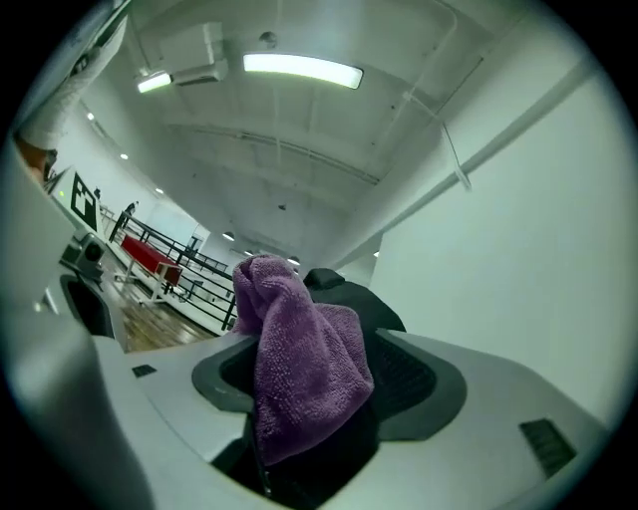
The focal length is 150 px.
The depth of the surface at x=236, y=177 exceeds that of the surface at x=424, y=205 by 2.29 m.
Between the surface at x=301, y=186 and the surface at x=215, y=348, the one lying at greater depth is the surface at x=301, y=186.
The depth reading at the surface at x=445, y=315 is 0.53 m.
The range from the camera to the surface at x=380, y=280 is 1.29 m.
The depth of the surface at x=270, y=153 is 2.57 m.
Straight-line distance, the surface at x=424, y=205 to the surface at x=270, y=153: 2.92 m.
